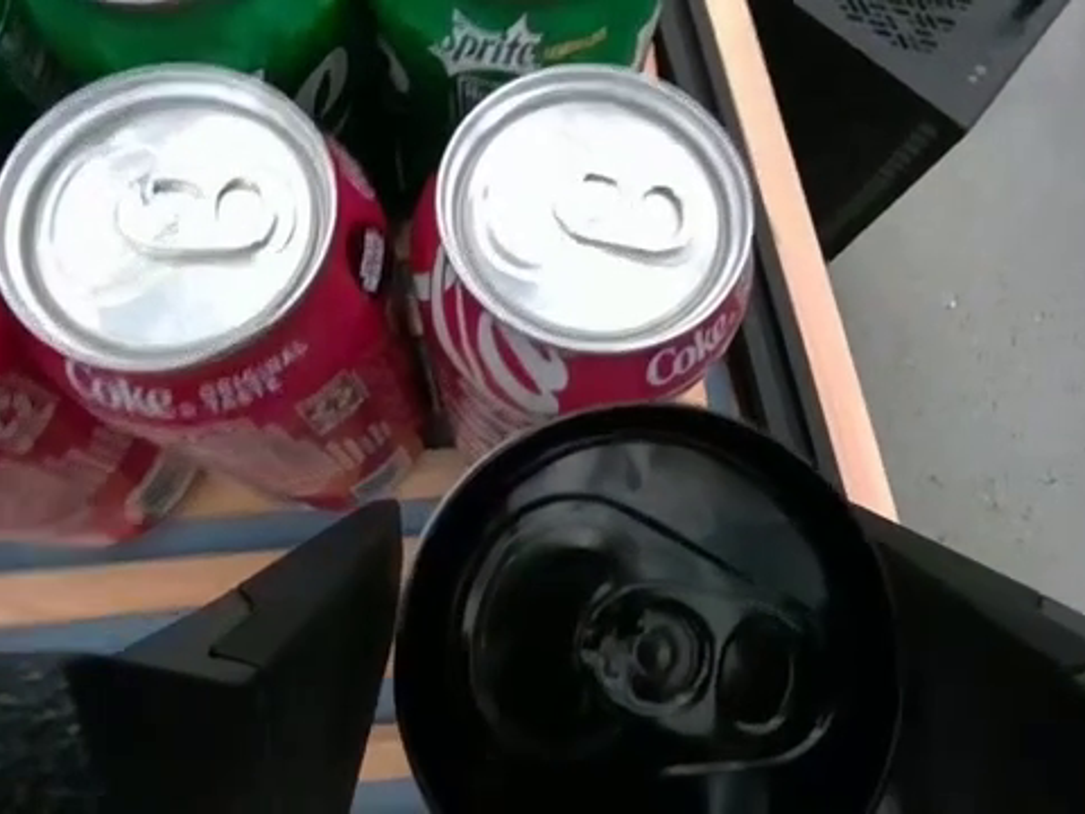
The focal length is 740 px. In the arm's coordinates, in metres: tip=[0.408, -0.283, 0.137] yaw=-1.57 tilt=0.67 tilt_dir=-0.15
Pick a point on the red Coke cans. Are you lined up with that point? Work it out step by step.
Red Coke cans: pixel (586, 249)
Spot straight below the gripper: (618, 536)
Gap right in the picture ≈ -0.004 m
Gap up in the picture ≈ 0.048 m
Picture right, in the arm's axes = (cos(yaw), sin(yaw)) = (cos(-1.57), sin(-1.57)) = (0.001, -1.000)
Picture up, in the arm's axes = (-sin(yaw), cos(yaw)) = (1.000, 0.001)
Move = gap right * picture right + gap up * picture up = -0.004 * (0.001, -1.000) + 0.048 * (1.000, 0.001) = (0.048, 0.004) m
Goal = tip + move = (0.408, -0.283) + (0.048, 0.004) = (0.456, -0.279) m
Distance to move = sqrt(0.048^2 + 0.004^2) = 0.048 m
Lined up (within 0.02 m)? 0.048 >= 0.02, so no
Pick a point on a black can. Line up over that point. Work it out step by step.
Black can: pixel (643, 622)
Spot straight below the gripper: (618, 536)
Gap right in the picture ≈ -0.004 m
Gap up in the picture ≈ -0.013 m
Picture right, in the arm's axes = (cos(yaw), sin(yaw)) = (cos(-1.57), sin(-1.57)) = (0.001, -1.000)
Picture up, in the arm's axes = (-sin(yaw), cos(yaw)) = (1.000, 0.001)
Move = gap right * picture right + gap up * picture up = -0.004 * (0.001, -1.000) + (-0.013) * (1.000, 0.001) = (-0.013, 0.004) m
Goal = tip + move = (0.408, -0.283) + (-0.013, 0.004) = (0.395, -0.279) m
Distance to move = sqrt((-0.013)^2 + 0.004^2) = 0.014 m
Lined up already (within 0.02 m)? 0.014 < 0.02, so yes
